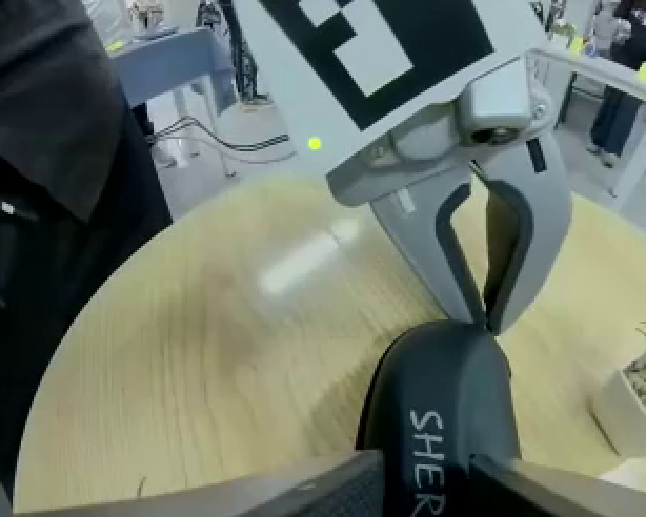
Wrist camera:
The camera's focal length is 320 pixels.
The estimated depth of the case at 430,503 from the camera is 9 cm.
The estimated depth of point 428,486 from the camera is 9 cm.
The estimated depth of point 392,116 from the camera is 10 cm.
